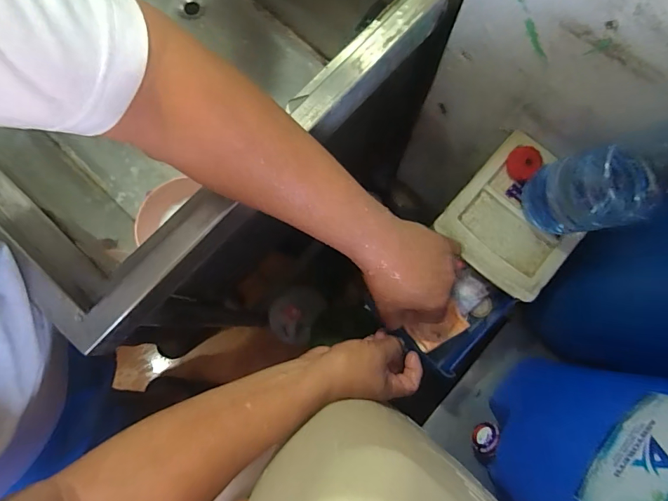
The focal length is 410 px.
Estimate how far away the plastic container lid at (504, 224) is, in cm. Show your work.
Edge pixels: (554, 157), (465, 261)
True span ≈ 15.8 cm
Span in pixels = √((554 − 465)² + (261 − 157)²) = 137 px
Distance = focal length × true span / span in pixels = 410 × 15.8 / 137 = 47.3 cm
